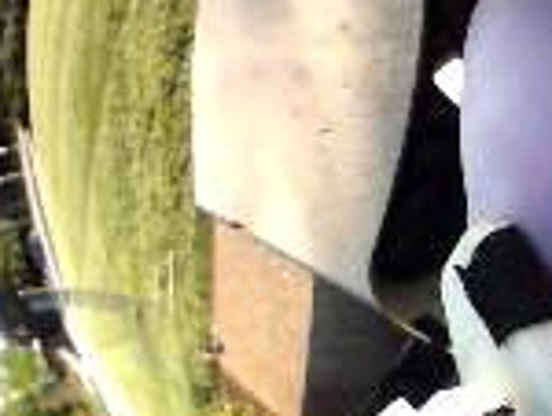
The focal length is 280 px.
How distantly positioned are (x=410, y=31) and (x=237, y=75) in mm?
262

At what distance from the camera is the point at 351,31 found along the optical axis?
299 millimetres

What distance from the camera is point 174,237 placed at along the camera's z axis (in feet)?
5.966

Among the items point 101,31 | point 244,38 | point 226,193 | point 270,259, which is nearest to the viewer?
point 244,38

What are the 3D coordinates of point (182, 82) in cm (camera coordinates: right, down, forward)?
(-47.8, -67.6, 138.9)

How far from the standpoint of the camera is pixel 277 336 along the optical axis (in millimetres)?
1342

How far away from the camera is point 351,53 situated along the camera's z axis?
307mm

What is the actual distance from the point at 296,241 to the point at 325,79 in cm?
23.5

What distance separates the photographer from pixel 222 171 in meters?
0.505

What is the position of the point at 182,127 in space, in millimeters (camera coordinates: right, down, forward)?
(-501, -455, 1471)

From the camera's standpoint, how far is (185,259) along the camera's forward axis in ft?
5.842

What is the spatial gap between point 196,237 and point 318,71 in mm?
1429

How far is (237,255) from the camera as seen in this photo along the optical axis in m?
1.430

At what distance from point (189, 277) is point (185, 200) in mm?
562

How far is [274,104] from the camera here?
0.397 metres

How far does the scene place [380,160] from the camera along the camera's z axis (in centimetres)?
31.8

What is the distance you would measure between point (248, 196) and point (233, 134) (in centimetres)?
10.8

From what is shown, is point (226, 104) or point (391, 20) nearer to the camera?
point (391, 20)

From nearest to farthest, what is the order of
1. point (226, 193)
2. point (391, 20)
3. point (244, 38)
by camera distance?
point (391, 20)
point (244, 38)
point (226, 193)

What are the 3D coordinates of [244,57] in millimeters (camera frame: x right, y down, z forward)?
(-44, -234, 409)

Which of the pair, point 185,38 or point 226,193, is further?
point 185,38

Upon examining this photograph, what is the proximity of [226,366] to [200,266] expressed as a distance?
2.685 feet

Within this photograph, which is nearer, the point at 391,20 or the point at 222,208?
the point at 391,20
